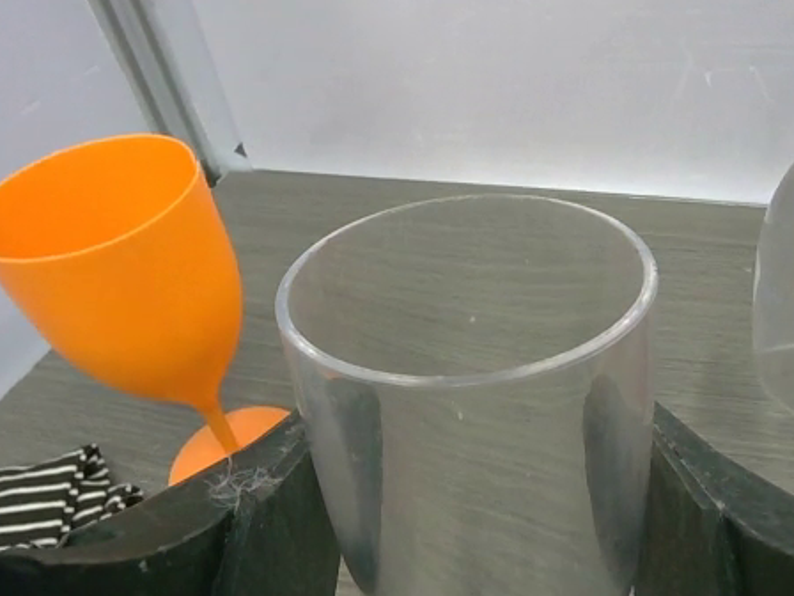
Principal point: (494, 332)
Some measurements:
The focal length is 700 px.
Operator: Give the coordinates of the orange plastic goblet relative to where the fingertips meet when the gripper is closed, in cm, camera axes x right, y down, z forward.
Robot: -15.8, -7.2, 13.1
